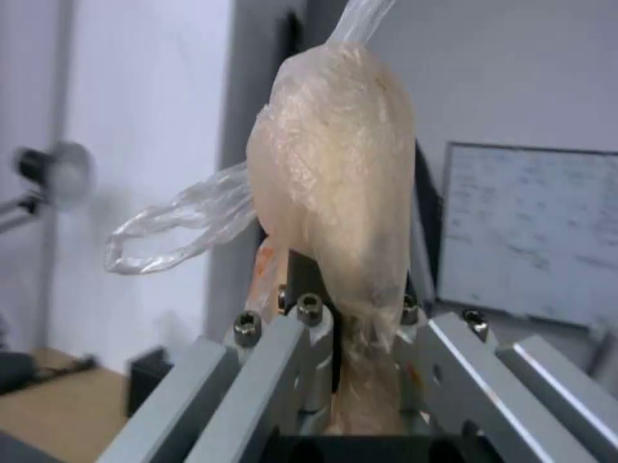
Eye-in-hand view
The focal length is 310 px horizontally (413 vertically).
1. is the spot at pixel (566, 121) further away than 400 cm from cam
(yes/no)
No
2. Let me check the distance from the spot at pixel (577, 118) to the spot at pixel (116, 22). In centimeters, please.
258.5 cm
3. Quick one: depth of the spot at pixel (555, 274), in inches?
90.6 in
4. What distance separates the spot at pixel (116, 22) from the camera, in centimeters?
84.6 cm
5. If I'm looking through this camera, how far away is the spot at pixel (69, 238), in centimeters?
92.6 cm
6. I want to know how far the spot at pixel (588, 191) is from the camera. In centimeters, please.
222.6 cm
